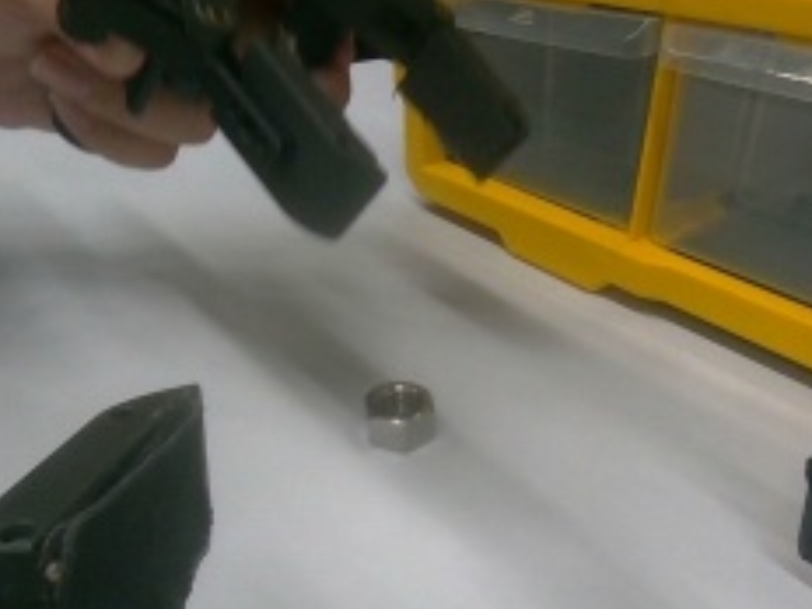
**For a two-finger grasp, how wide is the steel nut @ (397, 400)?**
about 19 mm

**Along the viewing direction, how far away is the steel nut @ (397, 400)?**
about 240 mm

